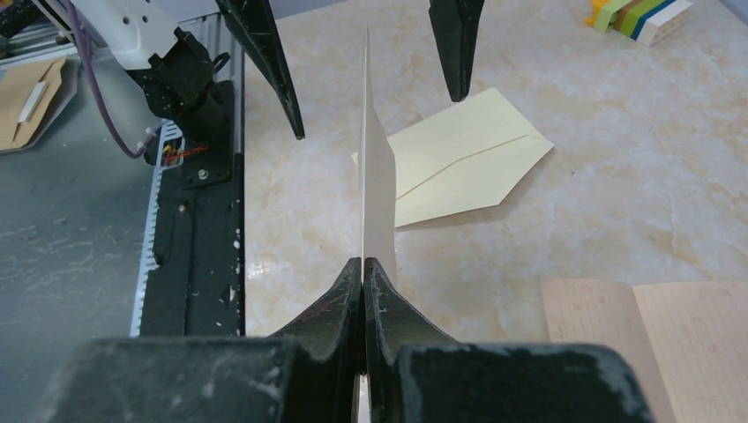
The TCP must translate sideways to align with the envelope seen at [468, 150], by 12.3 centimetres right.
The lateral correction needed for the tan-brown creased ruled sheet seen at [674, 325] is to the right.
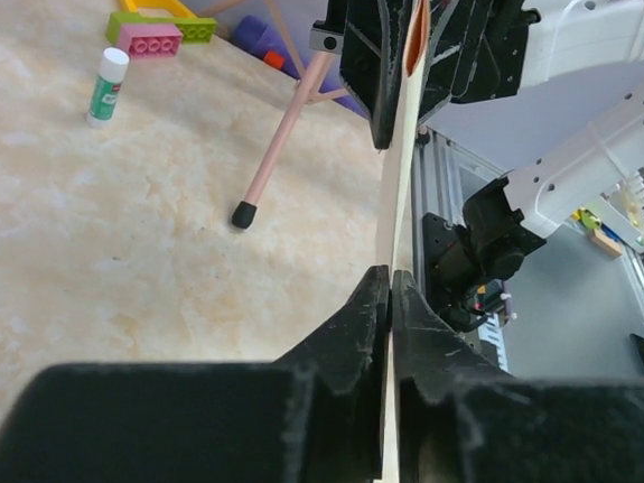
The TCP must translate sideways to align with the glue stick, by 23.5 centimetres left.
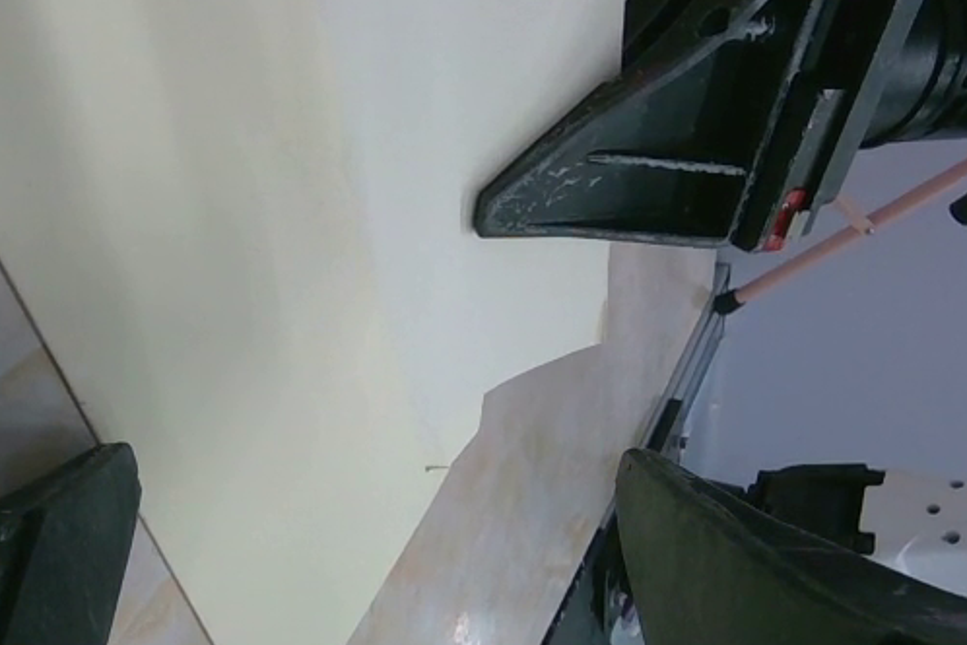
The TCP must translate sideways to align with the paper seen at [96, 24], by 4.4 centimetres left.
